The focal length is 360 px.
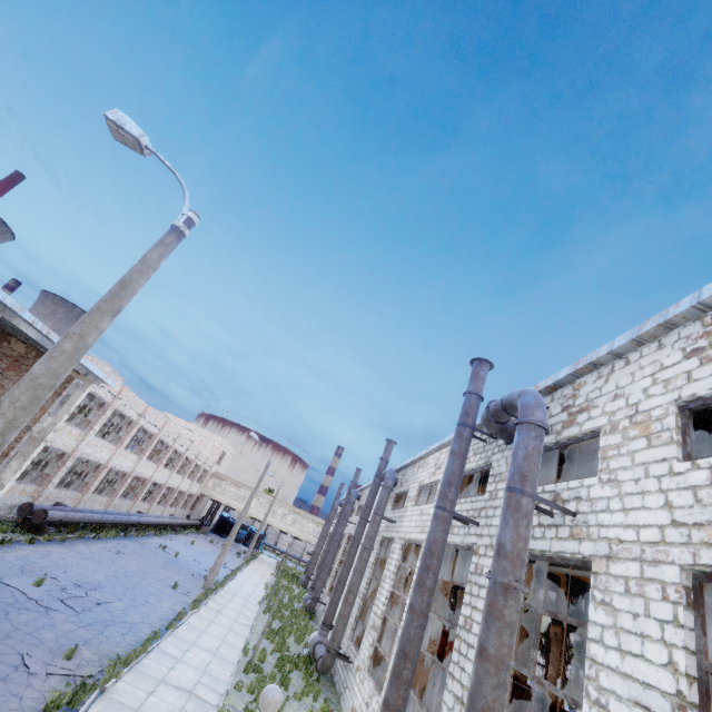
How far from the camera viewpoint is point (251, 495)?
26.0 m

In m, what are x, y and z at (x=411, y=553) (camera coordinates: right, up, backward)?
(2.65, -9.51, -17.14)

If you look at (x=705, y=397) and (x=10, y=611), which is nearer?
(x=705, y=397)

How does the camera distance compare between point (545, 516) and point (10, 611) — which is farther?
point (10, 611)

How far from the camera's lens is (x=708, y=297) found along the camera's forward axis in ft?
19.2

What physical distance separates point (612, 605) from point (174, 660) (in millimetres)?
14575

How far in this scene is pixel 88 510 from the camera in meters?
24.1

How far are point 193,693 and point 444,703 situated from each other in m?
8.05

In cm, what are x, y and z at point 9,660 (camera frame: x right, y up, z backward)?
(-885, -777, -909)

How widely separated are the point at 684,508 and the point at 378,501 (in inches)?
629

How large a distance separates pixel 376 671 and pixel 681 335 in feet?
55.4

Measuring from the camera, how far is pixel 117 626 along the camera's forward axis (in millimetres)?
13289

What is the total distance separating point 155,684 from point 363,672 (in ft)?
25.8

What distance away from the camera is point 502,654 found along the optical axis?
5.87 metres

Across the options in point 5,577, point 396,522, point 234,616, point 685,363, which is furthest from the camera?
point 234,616

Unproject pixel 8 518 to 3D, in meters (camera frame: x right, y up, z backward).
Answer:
(-18.81, -8.82, -19.27)

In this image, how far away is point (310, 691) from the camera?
49.1 feet

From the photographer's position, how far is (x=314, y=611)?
2975cm

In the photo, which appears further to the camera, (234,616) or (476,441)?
(234,616)

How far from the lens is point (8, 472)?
16.6 meters

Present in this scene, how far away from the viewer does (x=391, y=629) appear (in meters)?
15.7

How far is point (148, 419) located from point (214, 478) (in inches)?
1092

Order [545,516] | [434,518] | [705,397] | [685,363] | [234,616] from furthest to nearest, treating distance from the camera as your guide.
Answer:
[234,616] → [434,518] → [545,516] → [685,363] → [705,397]
